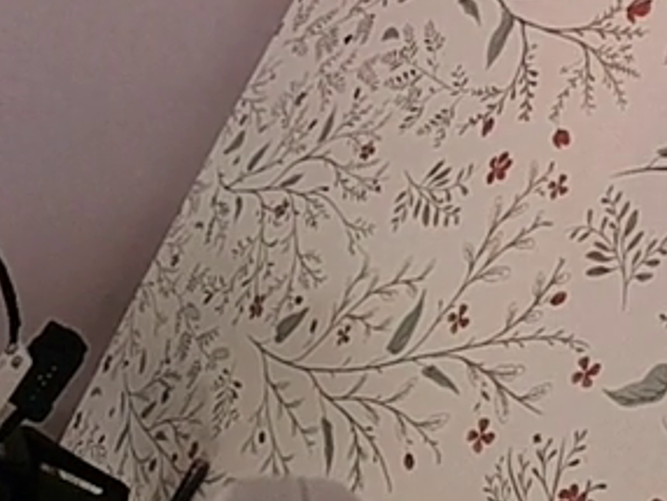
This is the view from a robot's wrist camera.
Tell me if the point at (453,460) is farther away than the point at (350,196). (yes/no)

No.

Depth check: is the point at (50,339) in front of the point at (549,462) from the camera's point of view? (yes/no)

No.

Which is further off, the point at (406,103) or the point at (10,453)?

The point at (406,103).

